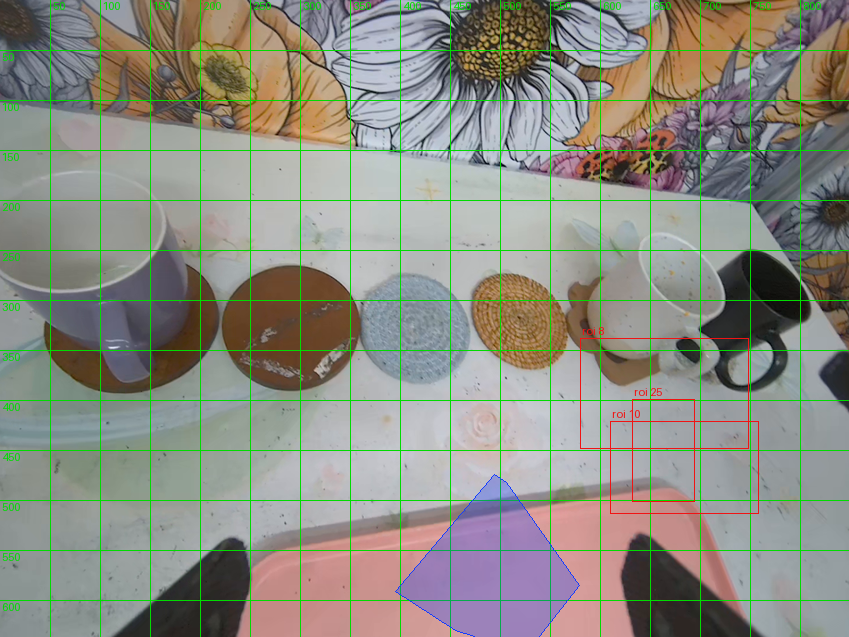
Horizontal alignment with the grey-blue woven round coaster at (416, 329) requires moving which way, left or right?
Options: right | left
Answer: left
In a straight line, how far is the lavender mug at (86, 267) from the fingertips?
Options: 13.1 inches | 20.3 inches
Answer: 13.1 inches
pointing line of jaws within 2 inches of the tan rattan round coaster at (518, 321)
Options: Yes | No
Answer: No
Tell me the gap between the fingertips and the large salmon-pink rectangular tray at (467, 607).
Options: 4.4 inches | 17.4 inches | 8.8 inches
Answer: 8.8 inches
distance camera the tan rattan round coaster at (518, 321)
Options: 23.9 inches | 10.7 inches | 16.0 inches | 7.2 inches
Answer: 16.0 inches
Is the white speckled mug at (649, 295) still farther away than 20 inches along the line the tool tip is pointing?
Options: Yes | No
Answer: No
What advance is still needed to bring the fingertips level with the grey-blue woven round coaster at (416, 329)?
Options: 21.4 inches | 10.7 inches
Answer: 10.7 inches
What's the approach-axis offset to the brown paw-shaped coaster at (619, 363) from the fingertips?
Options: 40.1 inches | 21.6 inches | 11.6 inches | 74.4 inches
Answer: 11.6 inches
